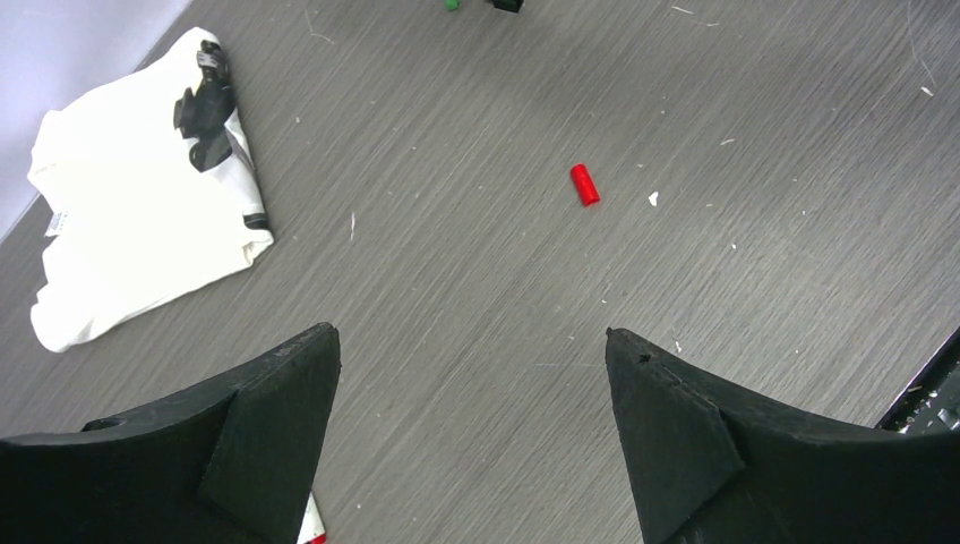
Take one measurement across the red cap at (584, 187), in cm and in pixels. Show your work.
Real size ≈ 3.4 cm
Endpoints: (575, 164), (592, 205)
Size in the image = √((592 - 575)² + (205 - 164)²) = 44 px
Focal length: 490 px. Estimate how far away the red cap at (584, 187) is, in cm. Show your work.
Depth = focal length × real size / size in the image = 490 × 3.4 / 44 = 37.9 cm
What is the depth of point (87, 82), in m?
0.51
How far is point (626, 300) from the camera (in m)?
0.34
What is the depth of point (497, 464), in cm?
34.7
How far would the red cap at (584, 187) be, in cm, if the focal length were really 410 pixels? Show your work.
Depth = focal length × real size / size in the image = 410 × 3.4 / 44 = 31.7 cm
